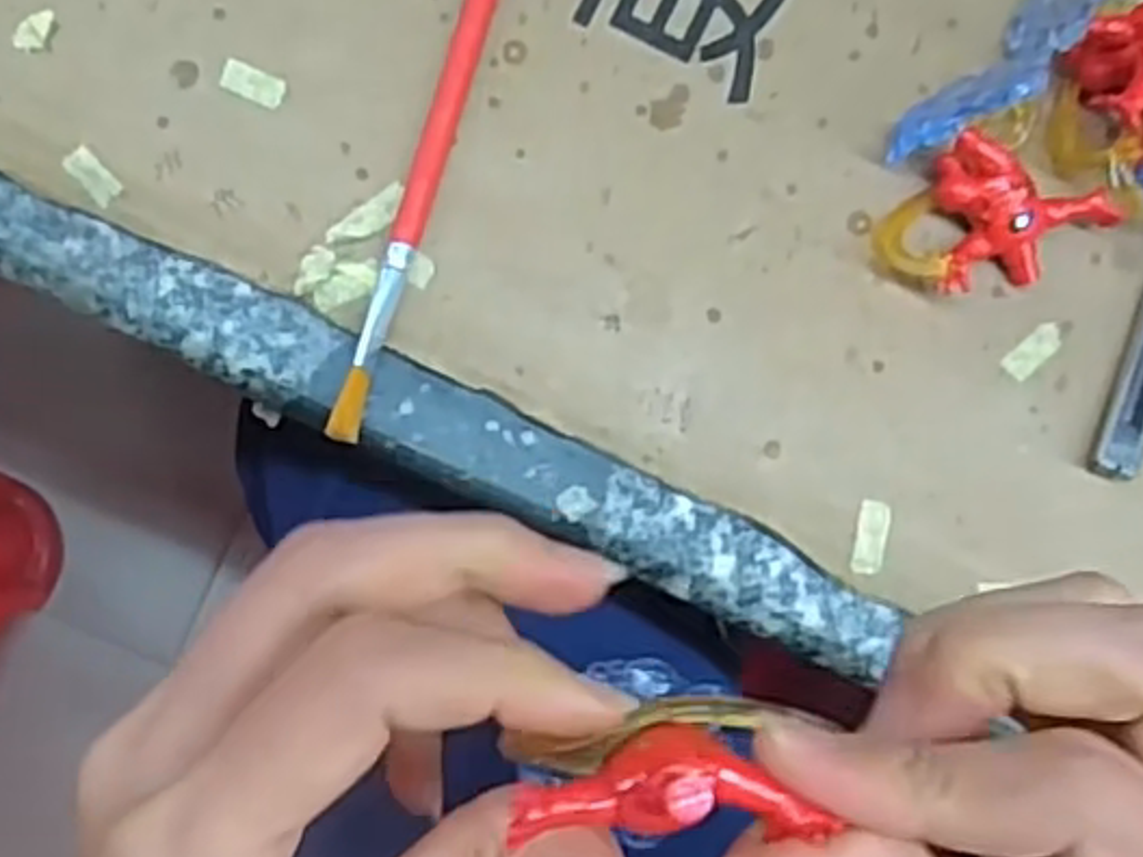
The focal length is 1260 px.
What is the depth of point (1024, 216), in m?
0.311
